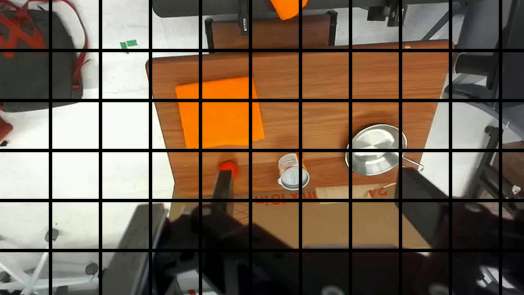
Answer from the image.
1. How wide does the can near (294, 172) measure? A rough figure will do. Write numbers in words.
Sixty-two millimetres.
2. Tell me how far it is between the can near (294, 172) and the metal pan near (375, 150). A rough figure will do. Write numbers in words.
One hundred ninety millimetres.
